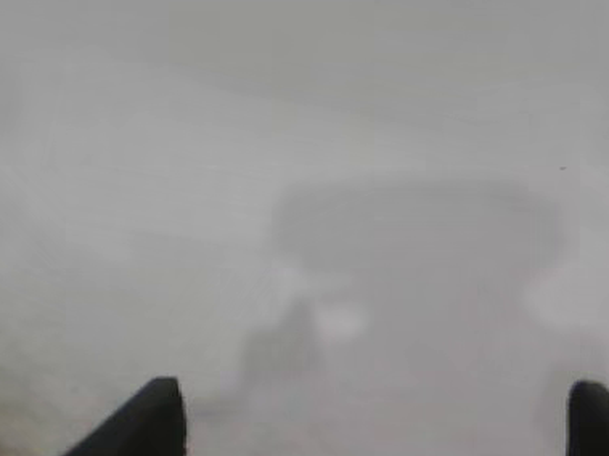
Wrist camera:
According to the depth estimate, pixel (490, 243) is 27.0 centimetres from the camera.
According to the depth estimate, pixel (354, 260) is 27.6 centimetres from the camera.
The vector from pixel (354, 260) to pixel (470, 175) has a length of 4.9 centimetres.
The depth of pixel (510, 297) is 26.7 centimetres.
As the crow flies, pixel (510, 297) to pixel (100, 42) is 16.8 centimetres.
